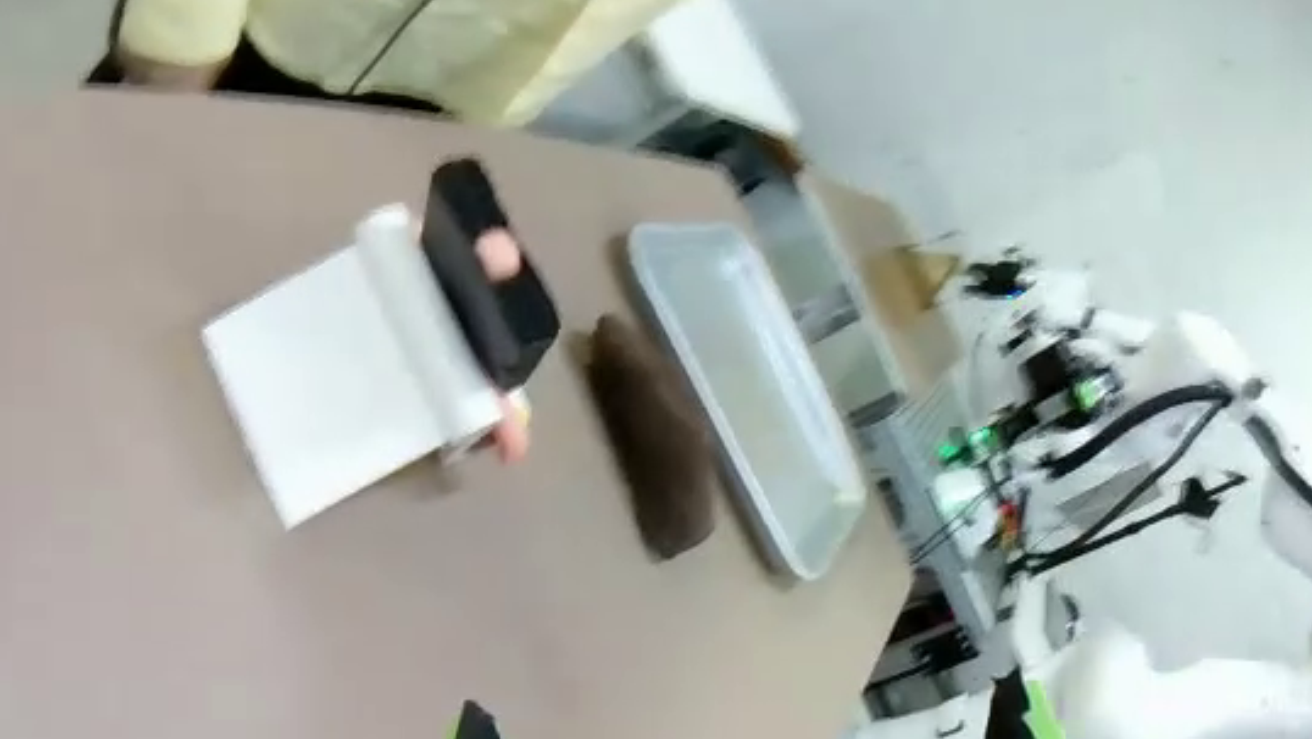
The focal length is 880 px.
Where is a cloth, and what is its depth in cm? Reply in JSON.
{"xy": [647, 449], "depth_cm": 62.3}
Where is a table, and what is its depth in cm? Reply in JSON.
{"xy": [132, 669], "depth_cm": 27.5}
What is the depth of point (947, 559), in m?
2.115
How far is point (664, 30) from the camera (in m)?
1.206
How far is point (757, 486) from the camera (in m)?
0.777
